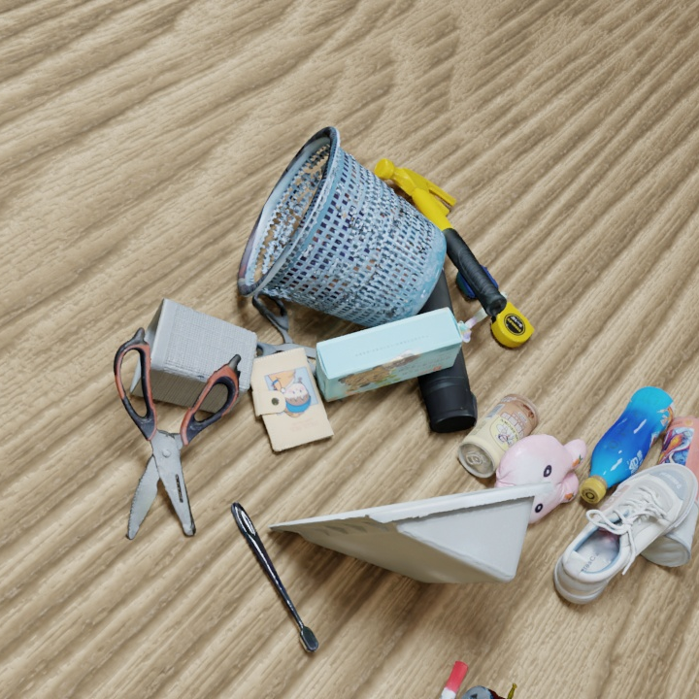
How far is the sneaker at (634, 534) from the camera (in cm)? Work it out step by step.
Edge pixels: (553, 574), (695, 516)
Physical span across the view: about 19.2 cm
Span in the image = sqrt((695 - 553)^2 + (574 - 516)^2) = 153 px
Focal length: about 890 px
Depth = focal length * physical span / span in the image = 890 * 19.2 / 153 = 111.7 cm
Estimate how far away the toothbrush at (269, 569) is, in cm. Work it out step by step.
Edge pixels: (232, 502), (314, 652)
Physical span across the view: about 18.3 cm
Span in the image = sqrt((314 - 232)^2 + (652 - 502)^2) = 171 px
Depth = focal length * physical span / span in the image = 890 * 18.3 / 171 = 95.2 cm
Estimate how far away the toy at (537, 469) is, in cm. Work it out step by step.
Edge pixels: (495, 480), (578, 480)
Physical span across the view: about 10.5 cm
Span in the image = 578 - 495 = 83 px
Depth = focal length * physical span / span in the image = 890 * 10.5 / 83 = 112.6 cm
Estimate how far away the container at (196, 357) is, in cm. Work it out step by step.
Edge pixels: (185, 305), (185, 407)
Physical span across the view: about 11.4 cm
Span in the image = 407 - 305 = 102 px
Depth = focal length * physical span / span in the image = 890 * 11.4 / 102 = 99.5 cm
